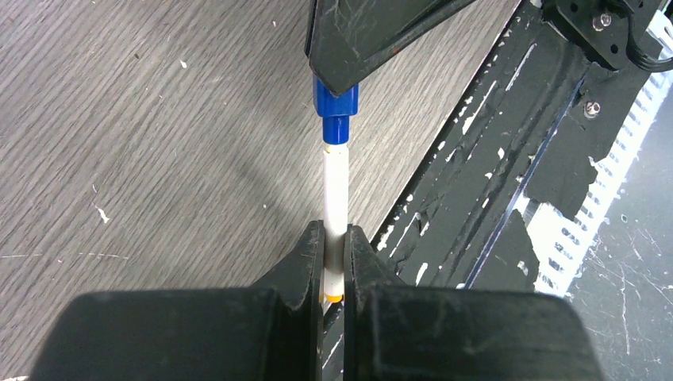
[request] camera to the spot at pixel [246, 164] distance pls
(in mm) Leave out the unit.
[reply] 169
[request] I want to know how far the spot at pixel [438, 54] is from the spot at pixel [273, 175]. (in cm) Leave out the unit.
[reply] 11.9
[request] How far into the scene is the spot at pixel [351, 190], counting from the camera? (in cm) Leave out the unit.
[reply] 18.3
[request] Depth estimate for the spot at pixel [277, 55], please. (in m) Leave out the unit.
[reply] 0.174
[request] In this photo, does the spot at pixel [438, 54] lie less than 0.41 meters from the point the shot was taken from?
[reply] Yes.
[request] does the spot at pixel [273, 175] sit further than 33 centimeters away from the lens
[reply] No.
